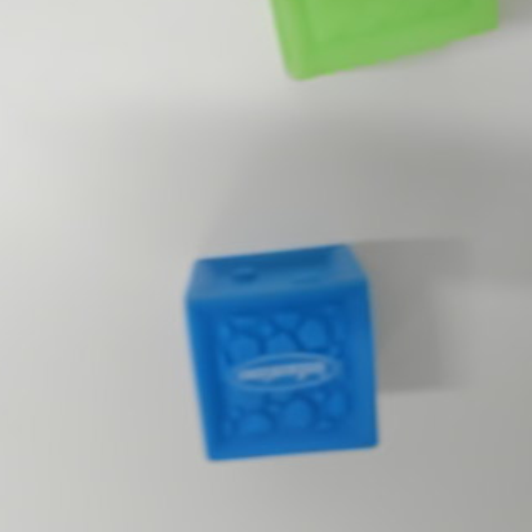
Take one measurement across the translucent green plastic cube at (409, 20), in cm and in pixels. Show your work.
Actual size ~ 5.8 cm
Edges: (274, 20), (497, 20)
Size in the image = 497 - 274 = 223 px
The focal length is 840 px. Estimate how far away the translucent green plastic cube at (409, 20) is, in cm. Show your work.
Depth = focal length * actual size / size in the image = 840 * 5.8 / 223 = 21.8 cm
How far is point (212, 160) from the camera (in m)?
0.279
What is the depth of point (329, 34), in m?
0.220
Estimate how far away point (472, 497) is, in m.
0.316
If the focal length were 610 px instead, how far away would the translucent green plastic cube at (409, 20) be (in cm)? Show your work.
Depth = focal length * actual size / size in the image = 610 * 5.8 / 223 = 15.9 cm
